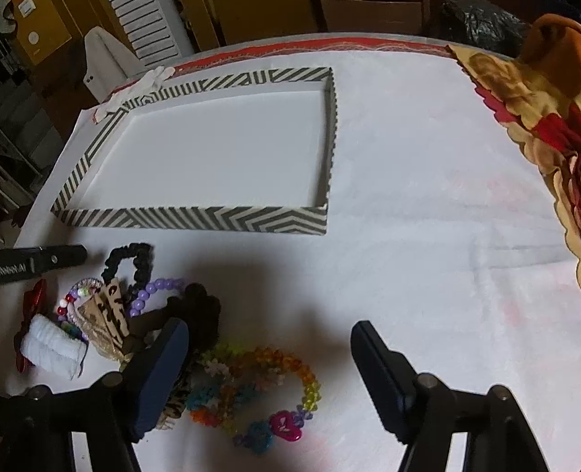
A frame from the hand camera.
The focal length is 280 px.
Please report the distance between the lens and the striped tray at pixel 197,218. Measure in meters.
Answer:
0.221 meters.
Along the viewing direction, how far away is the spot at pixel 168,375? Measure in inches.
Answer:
Depth: 3.0 inches.
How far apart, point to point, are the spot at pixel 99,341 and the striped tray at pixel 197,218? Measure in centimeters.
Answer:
Just about 12.8 centimeters.
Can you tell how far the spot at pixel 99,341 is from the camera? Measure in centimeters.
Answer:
About 16.1 centimeters.
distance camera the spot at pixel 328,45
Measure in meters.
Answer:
It's 0.434 meters away.
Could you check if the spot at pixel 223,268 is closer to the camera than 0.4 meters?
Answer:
Yes.
